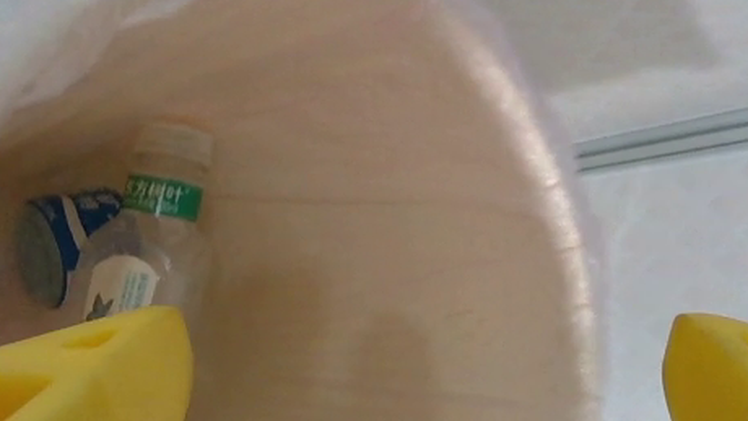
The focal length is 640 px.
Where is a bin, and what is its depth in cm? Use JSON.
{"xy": [397, 330], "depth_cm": 34.6}
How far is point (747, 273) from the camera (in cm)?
66.0
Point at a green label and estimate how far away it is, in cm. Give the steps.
Position in the image: (152, 195)
Opposite edges: (125, 189), (200, 204)
Size in pixels = sqrt((200 - 125)^2 + (204 - 189)^2) = 76 px
True size ≈ 3.8 cm
Depth = focal length * true size / size in pixels = 640 * 3.8 / 76 = 32.0 cm
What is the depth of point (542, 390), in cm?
28.9
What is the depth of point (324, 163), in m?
0.357
